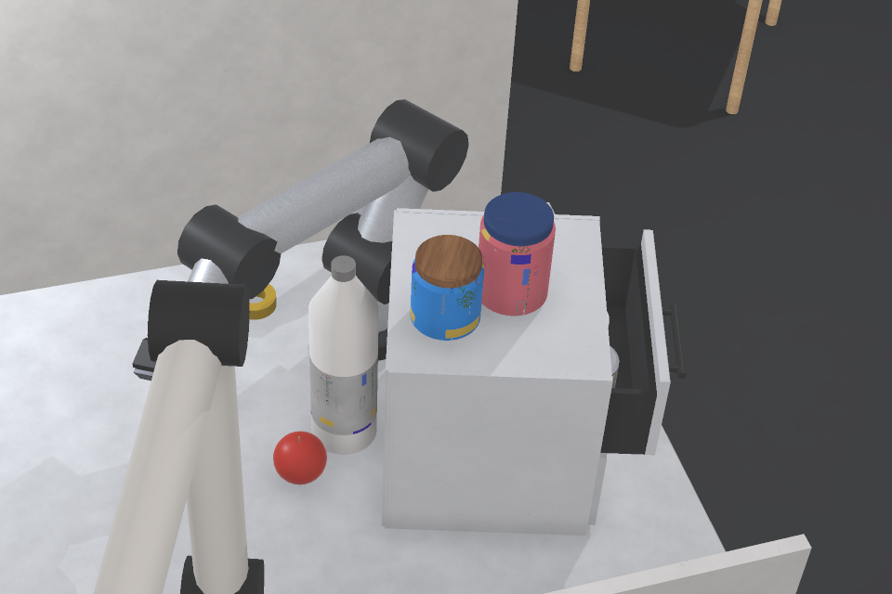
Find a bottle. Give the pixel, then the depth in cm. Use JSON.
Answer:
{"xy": [344, 361], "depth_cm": 198.9}

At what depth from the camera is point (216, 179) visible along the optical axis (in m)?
2.579

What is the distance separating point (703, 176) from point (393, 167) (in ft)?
5.068

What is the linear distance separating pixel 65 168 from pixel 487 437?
933mm

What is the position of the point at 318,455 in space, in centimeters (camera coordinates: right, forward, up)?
(-16.4, 204.9, -20.4)

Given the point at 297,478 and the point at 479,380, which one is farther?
the point at 297,478

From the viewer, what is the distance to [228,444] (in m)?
1.583

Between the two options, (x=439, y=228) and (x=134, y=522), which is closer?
(x=134, y=522)

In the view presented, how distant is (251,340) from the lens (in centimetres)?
225.9

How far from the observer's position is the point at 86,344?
7.347 ft

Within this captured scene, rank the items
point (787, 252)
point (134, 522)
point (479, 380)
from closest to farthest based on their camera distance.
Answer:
point (134, 522) → point (479, 380) → point (787, 252)

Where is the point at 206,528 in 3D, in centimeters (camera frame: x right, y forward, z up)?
(-25.0, 166.2, -24.2)

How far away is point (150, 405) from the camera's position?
57.10 inches

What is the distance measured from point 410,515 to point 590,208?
4.937 feet

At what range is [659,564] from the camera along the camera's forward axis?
201.6 centimetres

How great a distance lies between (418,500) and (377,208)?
1.313 ft

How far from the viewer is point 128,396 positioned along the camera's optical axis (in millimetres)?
2175

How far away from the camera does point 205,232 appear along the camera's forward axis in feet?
6.671
